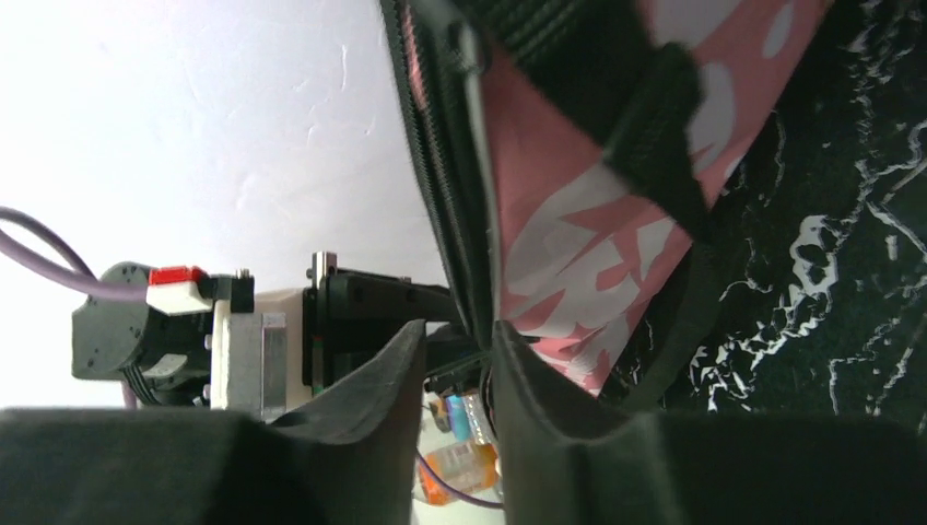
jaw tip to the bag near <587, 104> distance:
0.088 meters
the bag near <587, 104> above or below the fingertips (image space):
above
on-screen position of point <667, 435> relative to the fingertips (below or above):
below
